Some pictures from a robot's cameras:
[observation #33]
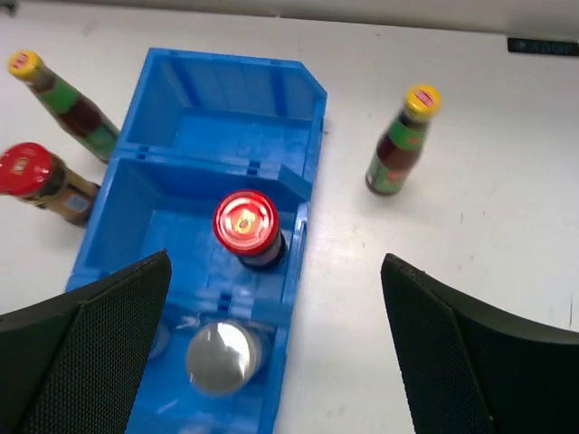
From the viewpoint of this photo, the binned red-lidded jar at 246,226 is 350 millimetres away.
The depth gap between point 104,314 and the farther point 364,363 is 338 millimetres.
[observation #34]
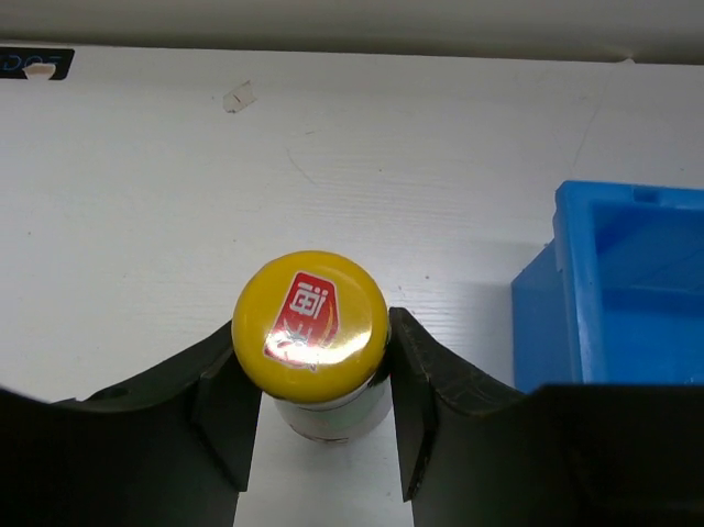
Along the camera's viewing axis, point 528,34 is 352 millimetres out.
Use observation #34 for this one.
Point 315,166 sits 327 millimetres from the camera.
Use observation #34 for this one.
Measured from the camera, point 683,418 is 32 millimetres away.
